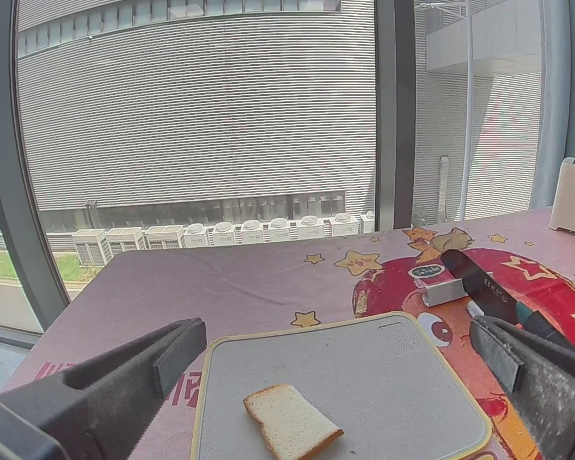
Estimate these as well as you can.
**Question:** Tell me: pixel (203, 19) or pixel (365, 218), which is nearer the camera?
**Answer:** It's pixel (203, 19).

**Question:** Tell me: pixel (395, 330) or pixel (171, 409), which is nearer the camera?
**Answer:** It's pixel (171, 409).

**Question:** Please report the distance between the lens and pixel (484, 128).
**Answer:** Estimated at 823 mm.

